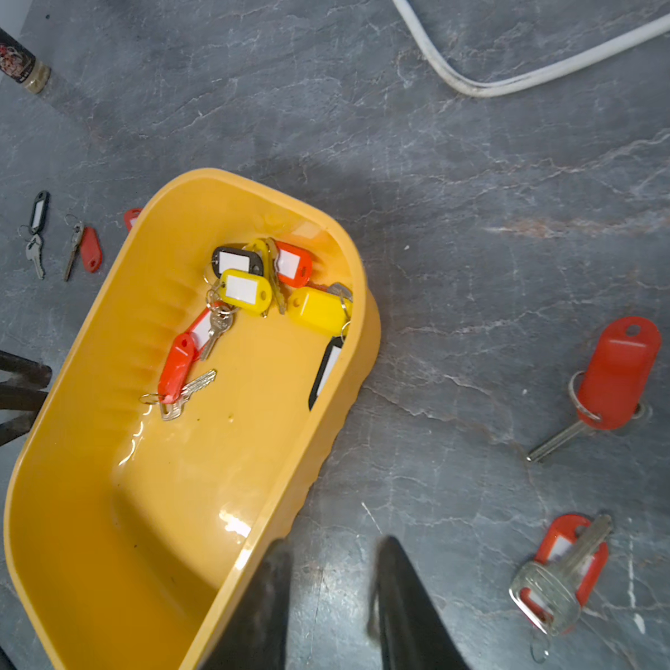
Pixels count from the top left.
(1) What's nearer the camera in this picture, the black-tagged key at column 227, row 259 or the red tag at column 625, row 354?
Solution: the red tag
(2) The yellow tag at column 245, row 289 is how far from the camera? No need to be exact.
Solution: 244 mm
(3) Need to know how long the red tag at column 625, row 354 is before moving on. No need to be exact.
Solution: 49 mm
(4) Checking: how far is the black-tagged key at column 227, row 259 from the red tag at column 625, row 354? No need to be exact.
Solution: 224 mm
